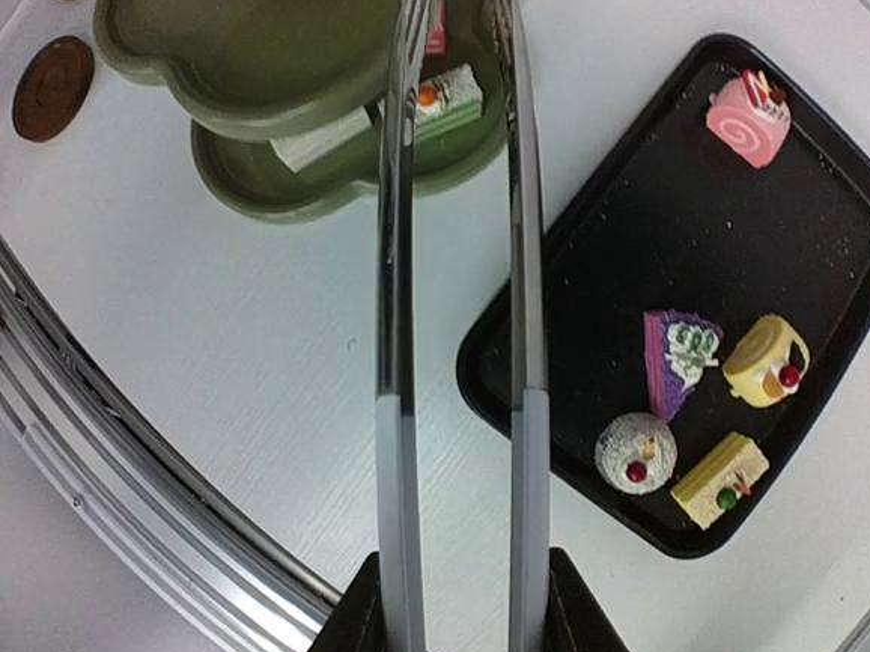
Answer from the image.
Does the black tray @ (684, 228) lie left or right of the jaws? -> Right.
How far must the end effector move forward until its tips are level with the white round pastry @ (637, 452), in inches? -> 7.0 in.
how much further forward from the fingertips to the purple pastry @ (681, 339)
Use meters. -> 0.204 m.
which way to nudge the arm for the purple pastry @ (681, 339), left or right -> Right.
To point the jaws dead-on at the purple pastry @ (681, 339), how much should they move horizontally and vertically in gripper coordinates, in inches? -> 5.3 in right and 2.5 in down.
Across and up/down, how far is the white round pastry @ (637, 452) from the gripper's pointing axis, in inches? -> 4.3 in right and 5.2 in down.
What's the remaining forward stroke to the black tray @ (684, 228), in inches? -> 10.7 in.
